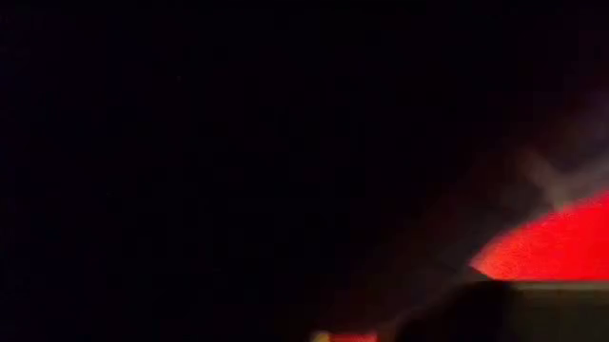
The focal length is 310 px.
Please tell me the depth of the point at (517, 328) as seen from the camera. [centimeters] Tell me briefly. Around 3.6 centimeters.
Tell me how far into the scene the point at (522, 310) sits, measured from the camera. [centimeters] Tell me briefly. About 3.5 centimeters.
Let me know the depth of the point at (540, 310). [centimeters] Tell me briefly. 3.5 centimeters or so.
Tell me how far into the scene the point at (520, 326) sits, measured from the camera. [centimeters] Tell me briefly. I'd say 3.6 centimeters.
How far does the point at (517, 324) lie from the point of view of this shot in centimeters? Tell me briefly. It's 3.6 centimeters away.
